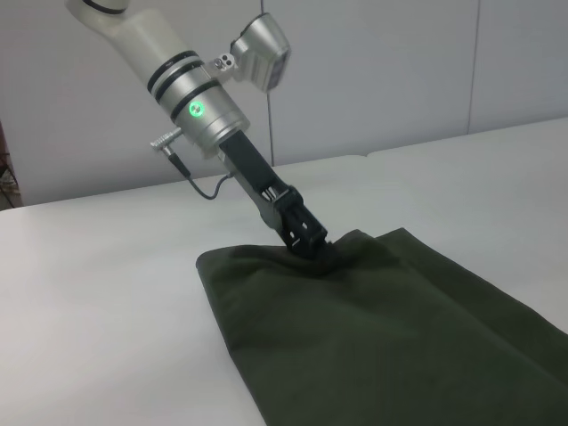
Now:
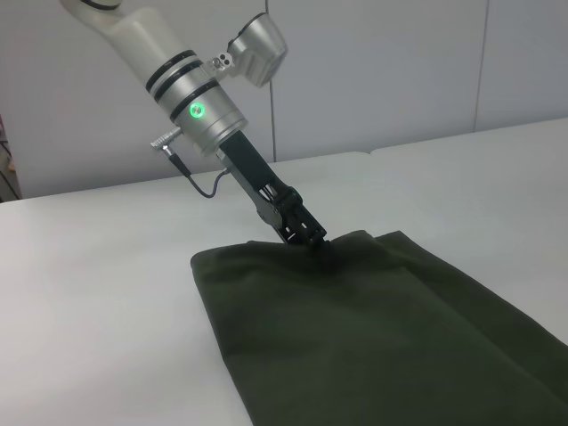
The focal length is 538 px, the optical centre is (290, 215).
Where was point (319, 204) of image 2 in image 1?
[319, 206]
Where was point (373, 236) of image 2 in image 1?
[372, 236]
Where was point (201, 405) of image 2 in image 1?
[211, 400]
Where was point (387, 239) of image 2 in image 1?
[390, 237]
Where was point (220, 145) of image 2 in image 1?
[220, 144]
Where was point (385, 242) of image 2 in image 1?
[386, 240]
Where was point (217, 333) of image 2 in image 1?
[224, 330]
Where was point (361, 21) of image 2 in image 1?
[356, 27]
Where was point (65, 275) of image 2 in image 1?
[71, 279]
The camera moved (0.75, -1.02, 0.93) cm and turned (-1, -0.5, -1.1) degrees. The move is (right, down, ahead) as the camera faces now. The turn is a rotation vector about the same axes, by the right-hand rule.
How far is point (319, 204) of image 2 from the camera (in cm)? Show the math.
Match in image 1: (319, 206)
Lens distortion: small
With the camera's turn undone = (319, 206) rotated by (1, 0.5, 1.1) degrees = (324, 197)
Disparity in y = 197 - 204 = -7 px, too small to triangulate
Depth ≈ 72.3 cm
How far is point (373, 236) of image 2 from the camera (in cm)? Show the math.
Match in image 1: (372, 236)
Lens distortion: small
With the camera's turn undone = (372, 236) rotated by (1, 0.5, 1.1) degrees = (376, 228)
Disparity in y = 228 - 236 = -8 px, too small to triangulate
Depth ≈ 63.2 cm
